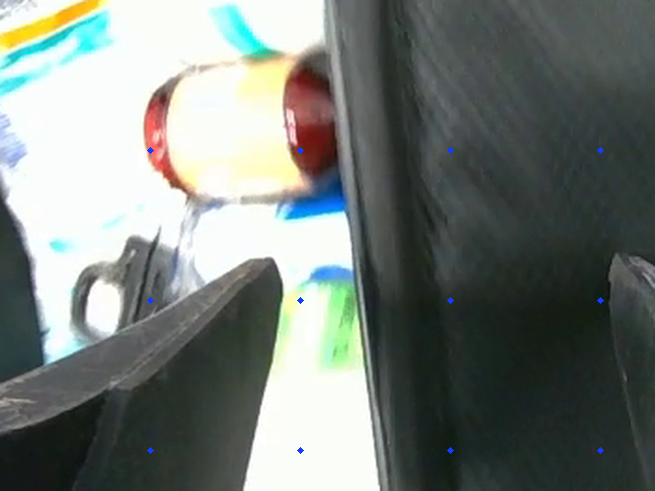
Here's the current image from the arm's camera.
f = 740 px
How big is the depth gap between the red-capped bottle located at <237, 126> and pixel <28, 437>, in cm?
15.5 cm more distance.
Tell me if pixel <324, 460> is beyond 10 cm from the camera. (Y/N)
Y
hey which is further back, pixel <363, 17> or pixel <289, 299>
Pixel <289, 299> sits farther back.
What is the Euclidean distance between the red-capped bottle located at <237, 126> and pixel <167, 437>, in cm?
Around 14.0 cm, point to point.
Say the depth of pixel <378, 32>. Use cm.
I'd say 14.4 cm.
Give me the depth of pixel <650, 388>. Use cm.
It's about 11.2 cm away.
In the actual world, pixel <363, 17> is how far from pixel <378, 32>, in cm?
That's roughly 0.4 cm.
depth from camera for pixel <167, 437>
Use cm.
That's 9.6 cm.
